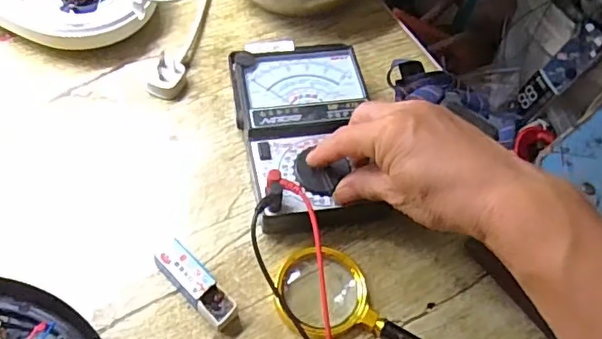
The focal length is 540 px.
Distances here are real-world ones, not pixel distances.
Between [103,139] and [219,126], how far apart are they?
0.10 meters

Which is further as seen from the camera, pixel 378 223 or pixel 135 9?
pixel 135 9

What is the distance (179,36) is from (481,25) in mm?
692

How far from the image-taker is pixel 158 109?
0.51 m

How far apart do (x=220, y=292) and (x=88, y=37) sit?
0.28 meters

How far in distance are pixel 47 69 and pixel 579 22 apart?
69.4 cm

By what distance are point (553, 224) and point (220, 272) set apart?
0.24m

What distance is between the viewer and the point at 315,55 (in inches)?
19.76

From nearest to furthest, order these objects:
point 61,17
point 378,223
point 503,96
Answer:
1. point 378,223
2. point 61,17
3. point 503,96

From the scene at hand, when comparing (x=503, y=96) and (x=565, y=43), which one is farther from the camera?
(x=503, y=96)

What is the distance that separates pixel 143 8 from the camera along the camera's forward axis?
530mm

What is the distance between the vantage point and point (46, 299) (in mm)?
375

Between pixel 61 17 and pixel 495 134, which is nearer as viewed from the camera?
pixel 495 134

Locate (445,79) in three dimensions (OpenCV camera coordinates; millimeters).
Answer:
(120, -76, 454)

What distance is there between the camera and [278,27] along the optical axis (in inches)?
22.83

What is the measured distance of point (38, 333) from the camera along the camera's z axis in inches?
14.25

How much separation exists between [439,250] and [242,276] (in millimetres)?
162

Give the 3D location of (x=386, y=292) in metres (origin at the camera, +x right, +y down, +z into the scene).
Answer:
(0.066, 0.095, 0.431)

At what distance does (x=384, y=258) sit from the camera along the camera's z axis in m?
0.45

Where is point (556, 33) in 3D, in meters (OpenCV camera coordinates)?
(0.377, -0.202, 0.804)

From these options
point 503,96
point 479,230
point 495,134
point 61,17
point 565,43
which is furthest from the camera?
point 503,96

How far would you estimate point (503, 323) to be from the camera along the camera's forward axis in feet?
1.39

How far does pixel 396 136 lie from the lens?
1.158 feet
